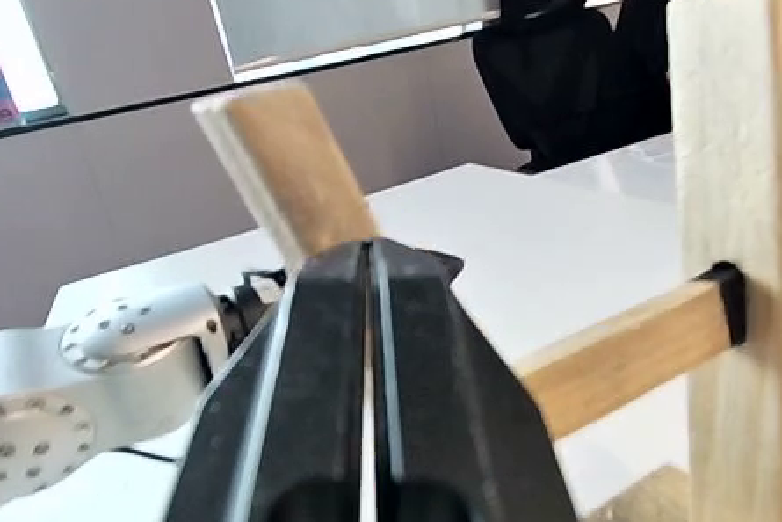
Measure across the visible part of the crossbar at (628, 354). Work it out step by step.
Real span ≈ 2.7 cm
Edges: (611, 316), (646, 393)
Apparent span = sqrt((646 - 611)^2 + (393 - 316)^2) = 85 px
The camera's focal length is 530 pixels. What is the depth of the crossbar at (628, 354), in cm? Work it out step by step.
Distance from the camera = focal length * real span / apparent span = 530 * 2.7 / 85 = 16.8 cm
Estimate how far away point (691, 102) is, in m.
0.174
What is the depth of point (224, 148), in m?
0.154
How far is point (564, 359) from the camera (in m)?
0.154
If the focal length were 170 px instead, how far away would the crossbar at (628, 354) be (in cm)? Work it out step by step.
Distance from the camera = focal length * real span / apparent span = 170 * 2.7 / 85 = 5.4 cm
